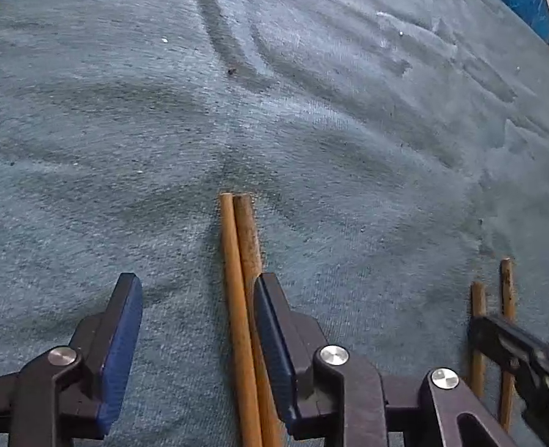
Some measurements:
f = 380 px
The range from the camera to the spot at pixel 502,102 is 271 millimetres.
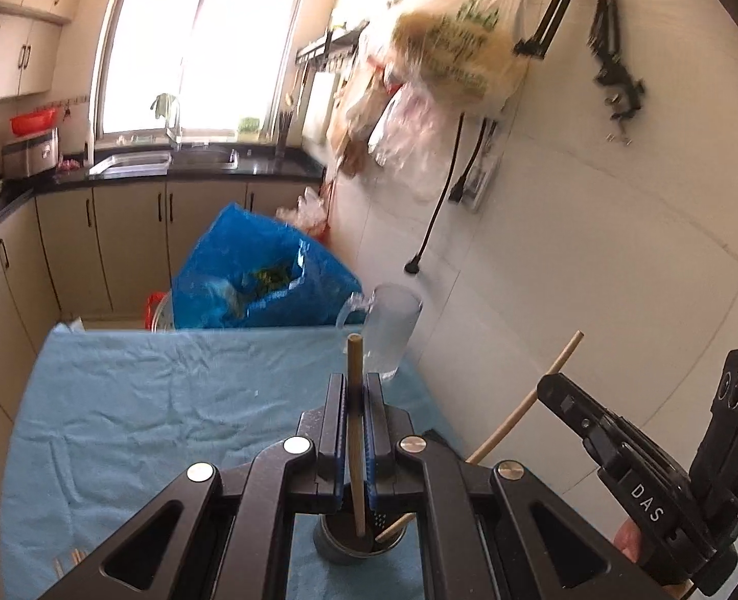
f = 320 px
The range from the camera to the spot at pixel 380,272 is 899 millimetres.
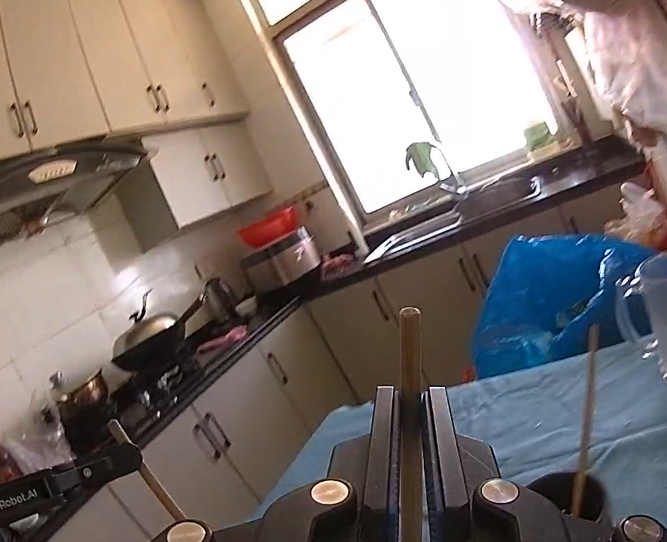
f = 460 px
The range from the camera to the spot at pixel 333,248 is 2412 millimetres.
